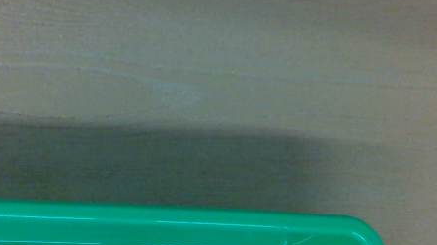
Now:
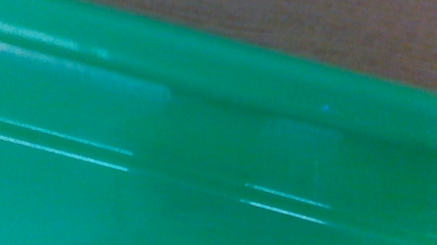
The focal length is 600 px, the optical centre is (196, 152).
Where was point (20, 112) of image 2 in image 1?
[38, 238]
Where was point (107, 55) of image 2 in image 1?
[90, 221]
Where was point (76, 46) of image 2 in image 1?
[79, 221]
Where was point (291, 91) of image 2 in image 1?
[150, 219]
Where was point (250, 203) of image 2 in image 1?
out of view
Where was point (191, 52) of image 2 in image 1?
[116, 214]
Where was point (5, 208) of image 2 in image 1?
out of view
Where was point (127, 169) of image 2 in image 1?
out of view
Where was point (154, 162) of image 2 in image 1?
out of view
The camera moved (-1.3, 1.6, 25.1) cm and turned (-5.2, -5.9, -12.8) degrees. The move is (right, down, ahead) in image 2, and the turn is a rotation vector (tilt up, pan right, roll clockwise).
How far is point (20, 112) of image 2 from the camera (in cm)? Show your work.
Match in image 1: (38, 238)
Lens distortion: small
Without the rotation = (38, 238) rotated by (5.2, 5.9, 12.8) degrees = (94, 153)
Shift in x = 94 - 20 = 74 px
Pixels from centre = 94 - 196 = -102 px
Depth = (focal length * move right - pixels from centre * move ahead) / shift = (600 * (-1.3) - (-102) * 25.1) / 74 = (-780 - (-2560.2)) / 74 = 1780.2 / 74 = 24.1 cm
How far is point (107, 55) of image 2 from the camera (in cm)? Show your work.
Match in image 1: (90, 221)
Lens distortion: small
Without the rotation = (90, 221) rotated by (5.2, 5.9, 12.8) degrees = (146, 148)
Shift in y = 148 - 55 = 93 px
Pixels from centre = 148 - 152 = -4 px
Depth = (focal length * move down - pixels from centre * move ahead) / shift = (600 * 1.6 - (-4) * 25.1) / 93 = (960 - (-100.4)) / 93 = 1060.4 / 93 = 11.4 cm
